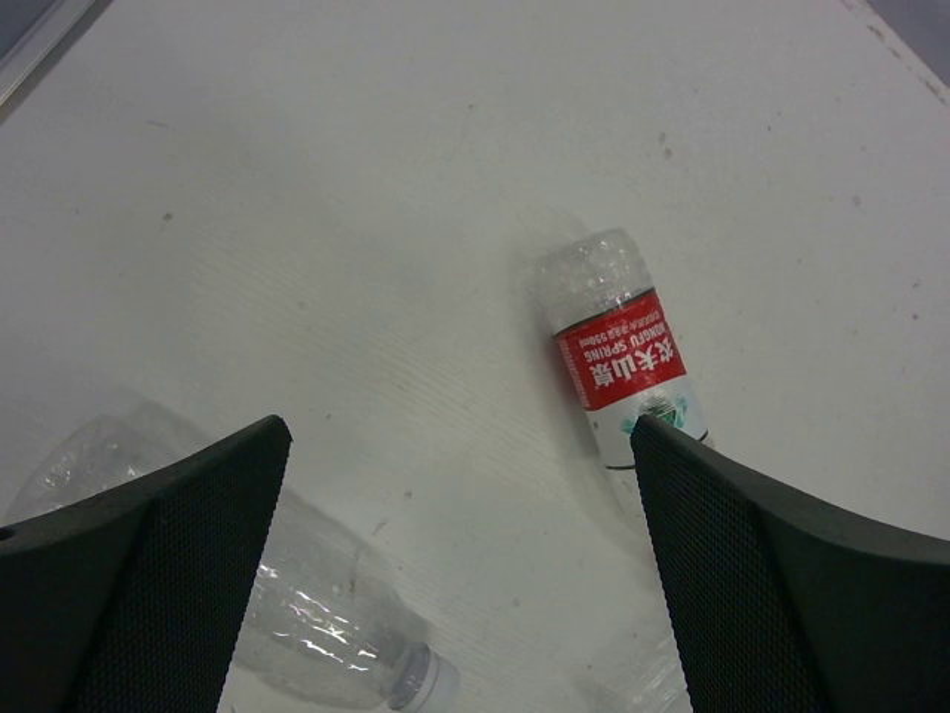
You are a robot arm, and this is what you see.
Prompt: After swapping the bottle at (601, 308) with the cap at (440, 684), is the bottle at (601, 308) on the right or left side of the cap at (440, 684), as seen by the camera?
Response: Left.

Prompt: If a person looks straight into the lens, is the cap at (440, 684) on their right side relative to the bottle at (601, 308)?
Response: Yes.

